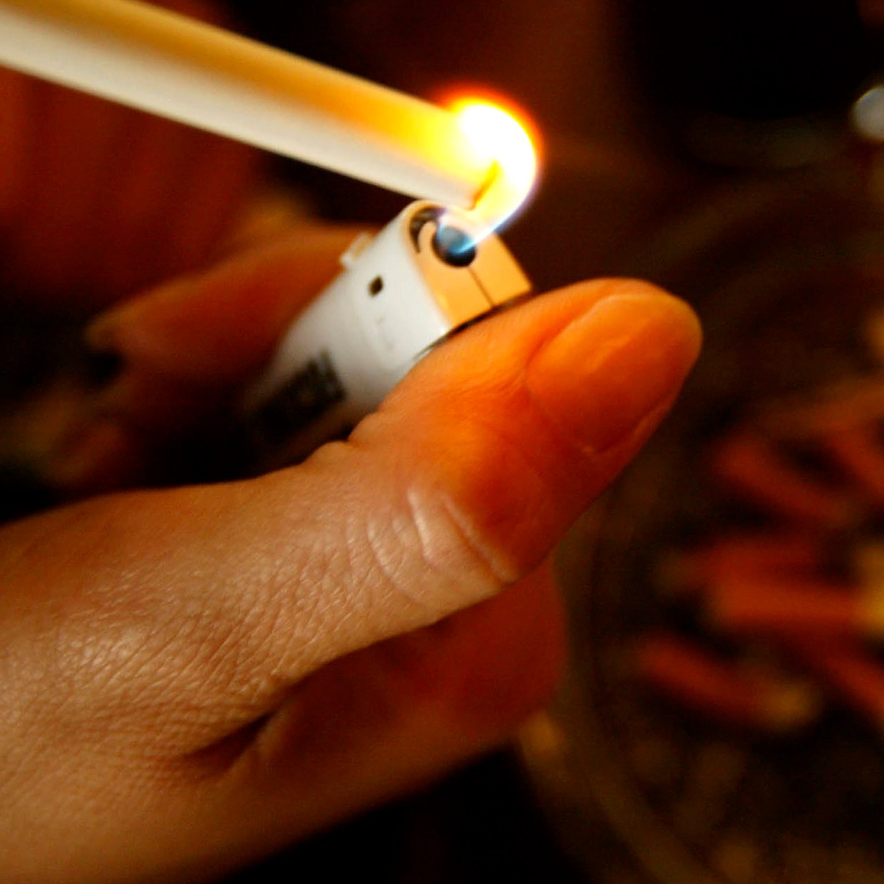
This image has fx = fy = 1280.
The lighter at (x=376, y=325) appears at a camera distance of 0.117 meters.
